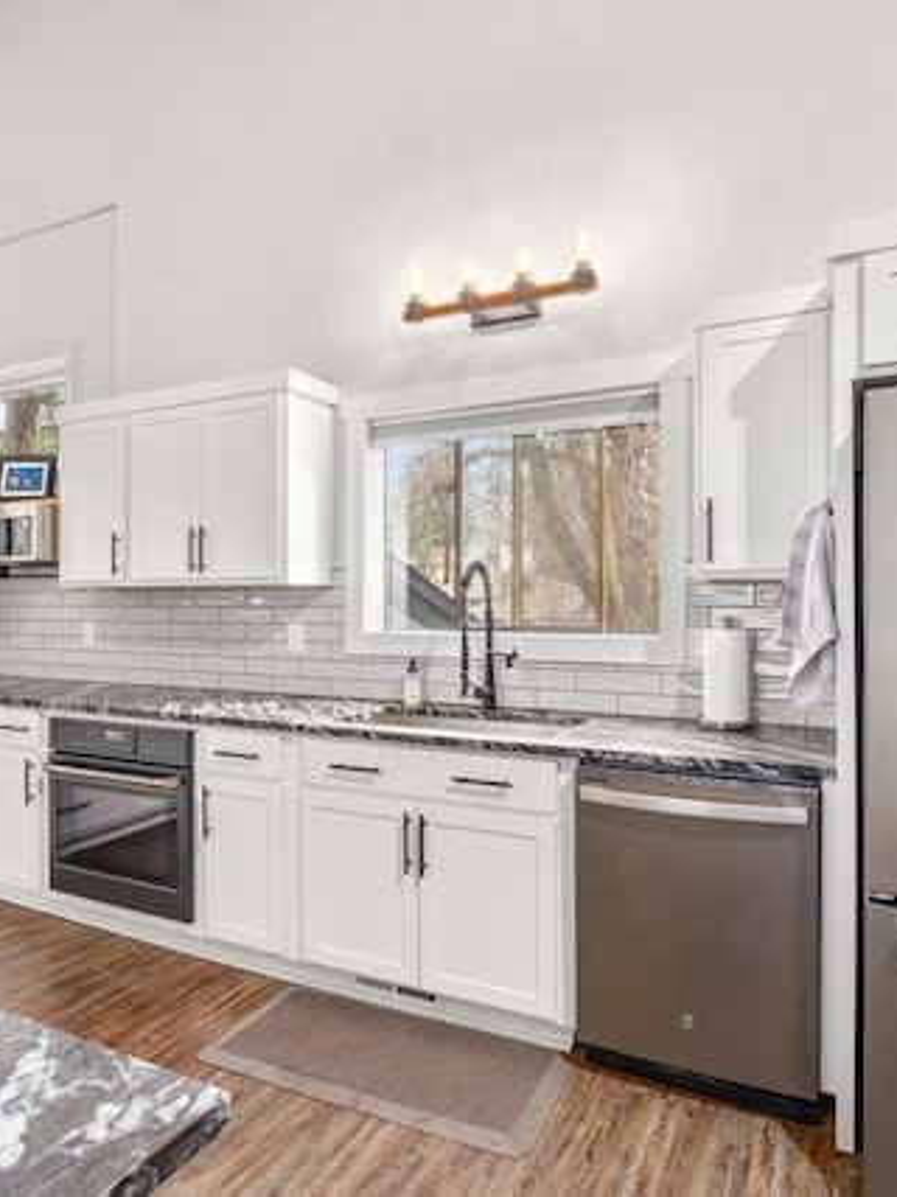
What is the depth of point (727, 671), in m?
2.67
